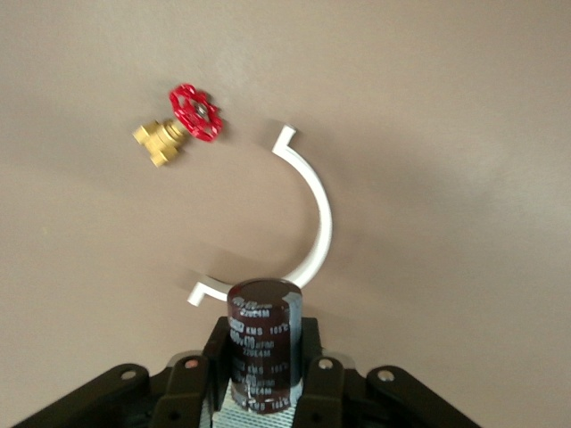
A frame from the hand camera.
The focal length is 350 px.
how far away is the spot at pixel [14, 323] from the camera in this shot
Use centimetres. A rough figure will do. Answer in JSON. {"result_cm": 39}
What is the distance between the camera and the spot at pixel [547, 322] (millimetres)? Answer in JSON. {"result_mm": 363}
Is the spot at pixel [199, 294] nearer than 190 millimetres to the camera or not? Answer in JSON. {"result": false}
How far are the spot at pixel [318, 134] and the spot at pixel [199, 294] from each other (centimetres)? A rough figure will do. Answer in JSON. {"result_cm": 19}
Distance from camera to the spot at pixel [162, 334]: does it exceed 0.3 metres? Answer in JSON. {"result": true}
